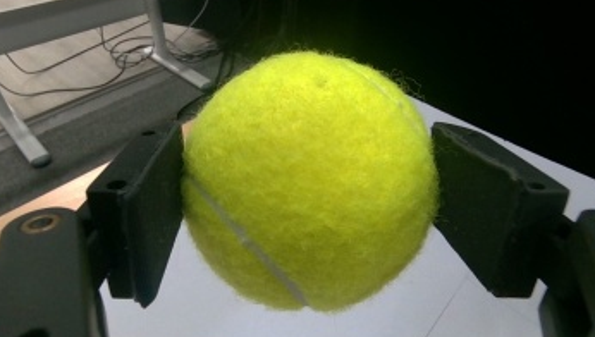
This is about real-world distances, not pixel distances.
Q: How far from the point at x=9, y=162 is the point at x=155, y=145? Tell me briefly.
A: Close to 164.9cm.
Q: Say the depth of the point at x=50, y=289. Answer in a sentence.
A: I'd estimate 5.4cm.
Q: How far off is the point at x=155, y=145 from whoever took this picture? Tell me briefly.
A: About 8.7cm from the camera.
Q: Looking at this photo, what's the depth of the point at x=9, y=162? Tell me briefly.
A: Maybe 135.4cm.
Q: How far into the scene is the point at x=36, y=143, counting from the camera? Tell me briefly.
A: Around 138.5cm.
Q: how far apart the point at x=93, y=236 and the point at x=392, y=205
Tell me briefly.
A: roughly 5.9cm
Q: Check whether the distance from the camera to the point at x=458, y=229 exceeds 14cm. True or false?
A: False.
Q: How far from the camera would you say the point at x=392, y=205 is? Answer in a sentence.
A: I'd say 7.1cm.
